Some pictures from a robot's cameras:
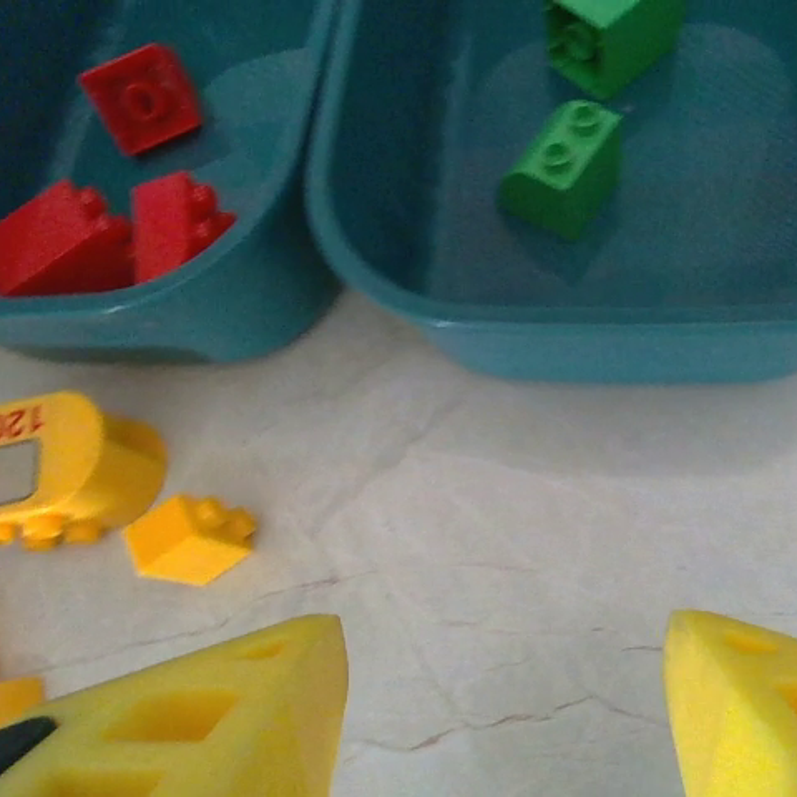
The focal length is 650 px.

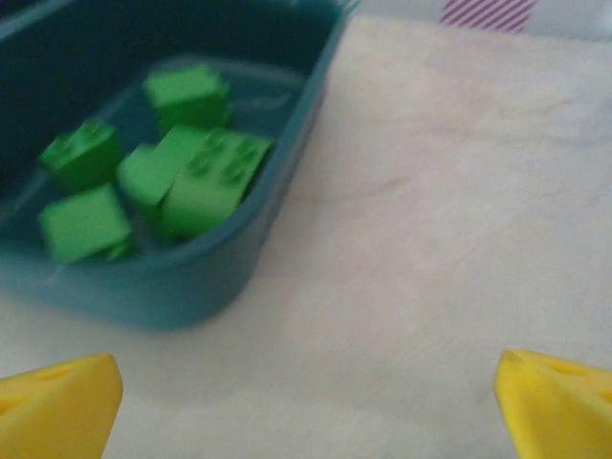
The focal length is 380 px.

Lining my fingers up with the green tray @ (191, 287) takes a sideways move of 4 cm left.
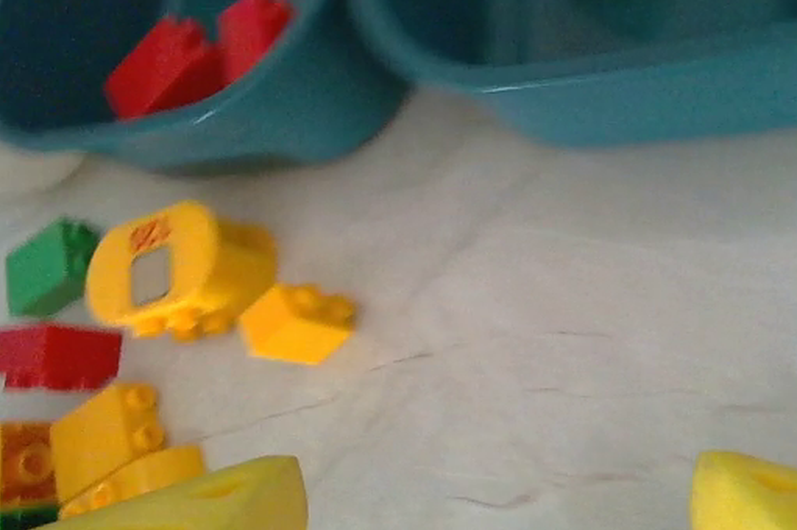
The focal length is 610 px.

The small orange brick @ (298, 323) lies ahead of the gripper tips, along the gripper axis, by 9 cm.
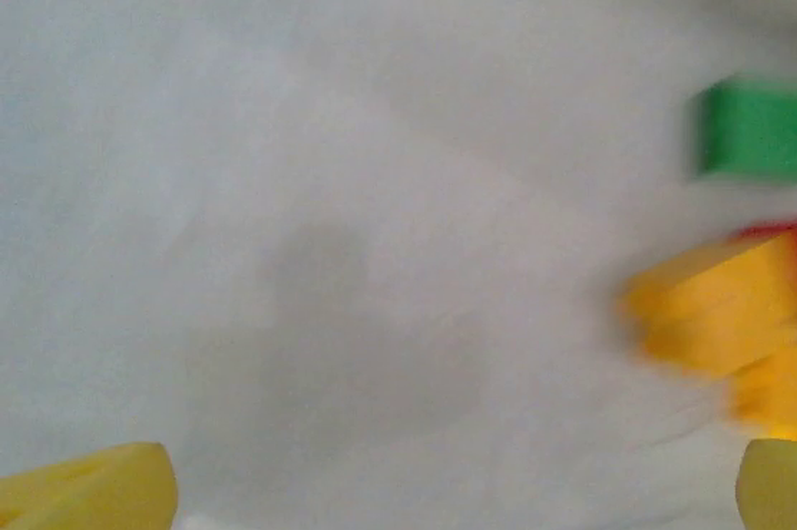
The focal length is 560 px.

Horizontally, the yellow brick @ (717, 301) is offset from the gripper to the right.
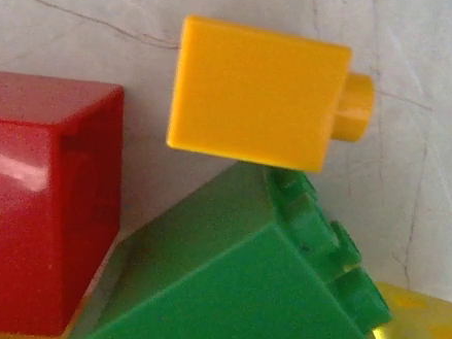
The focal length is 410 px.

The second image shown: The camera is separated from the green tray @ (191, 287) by 13 cm.
